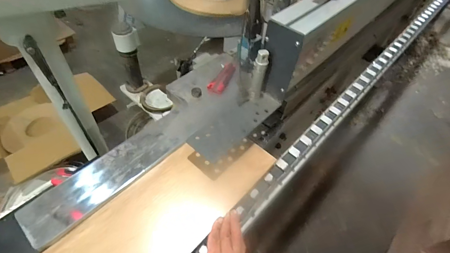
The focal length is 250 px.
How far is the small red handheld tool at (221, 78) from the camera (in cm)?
68.2
